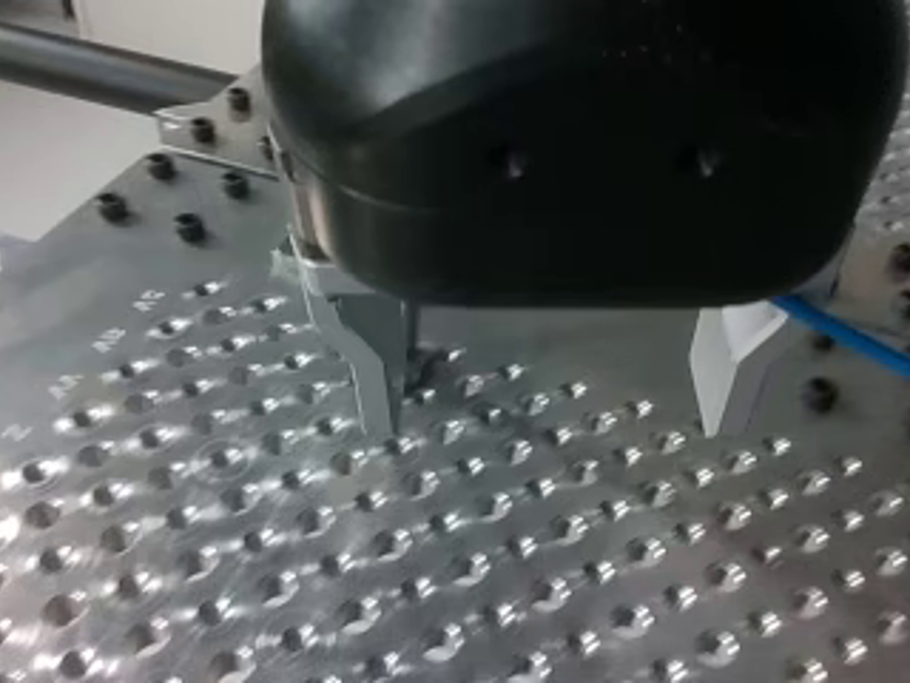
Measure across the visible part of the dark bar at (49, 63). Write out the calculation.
Physical span ≈ 2.8 cm
Edge pixels: (44, 88), (56, 35)
Span in pixels = √((56 - 44)² + (88 - 35)²) = 54 px
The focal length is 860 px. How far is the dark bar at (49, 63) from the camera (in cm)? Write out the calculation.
Distance from the camera = focal length × physical span / span in pixels = 860 × 2.8 / 54 = 44.6 cm
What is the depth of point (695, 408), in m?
0.257
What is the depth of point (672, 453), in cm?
24.3
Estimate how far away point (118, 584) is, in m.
0.196
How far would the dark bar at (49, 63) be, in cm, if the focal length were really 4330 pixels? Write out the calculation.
Distance from the camera = focal length × physical span / span in pixels = 4330 × 2.8 / 54 = 224.5 cm
